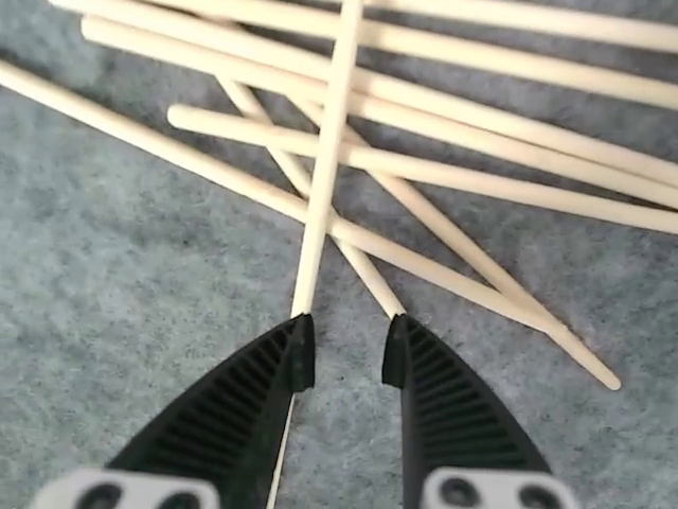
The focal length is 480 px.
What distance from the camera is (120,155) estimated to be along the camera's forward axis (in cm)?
14.1

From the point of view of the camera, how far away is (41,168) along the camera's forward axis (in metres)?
0.143

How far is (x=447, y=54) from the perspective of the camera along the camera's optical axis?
12.6 cm

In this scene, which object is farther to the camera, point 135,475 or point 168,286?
point 168,286

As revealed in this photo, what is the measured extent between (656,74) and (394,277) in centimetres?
9.1

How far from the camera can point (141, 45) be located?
0.127m

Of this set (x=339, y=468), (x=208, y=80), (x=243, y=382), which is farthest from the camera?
(x=339, y=468)

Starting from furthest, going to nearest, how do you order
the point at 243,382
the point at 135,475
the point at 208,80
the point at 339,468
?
the point at 339,468 > the point at 208,80 > the point at 243,382 > the point at 135,475

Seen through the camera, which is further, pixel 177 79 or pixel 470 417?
pixel 177 79

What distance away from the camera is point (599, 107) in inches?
5.22

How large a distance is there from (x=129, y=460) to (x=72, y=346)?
0.106 metres

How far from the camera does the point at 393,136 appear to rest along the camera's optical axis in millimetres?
138

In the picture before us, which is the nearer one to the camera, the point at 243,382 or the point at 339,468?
the point at 243,382

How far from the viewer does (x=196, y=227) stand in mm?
149

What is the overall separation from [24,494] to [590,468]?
22.9 cm

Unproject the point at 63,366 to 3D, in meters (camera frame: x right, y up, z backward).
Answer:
(-0.096, -0.041, -0.171)

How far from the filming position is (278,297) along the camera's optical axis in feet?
0.519

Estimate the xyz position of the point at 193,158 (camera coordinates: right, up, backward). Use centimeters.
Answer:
(-4.1, 2.6, -13.9)

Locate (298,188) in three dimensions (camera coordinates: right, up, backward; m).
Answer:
(-0.011, 0.018, -0.142)

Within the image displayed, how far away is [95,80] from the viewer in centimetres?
13.3

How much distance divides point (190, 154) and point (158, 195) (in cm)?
1.8

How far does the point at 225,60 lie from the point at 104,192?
0.181 feet

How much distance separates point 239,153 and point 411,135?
0.163 feet
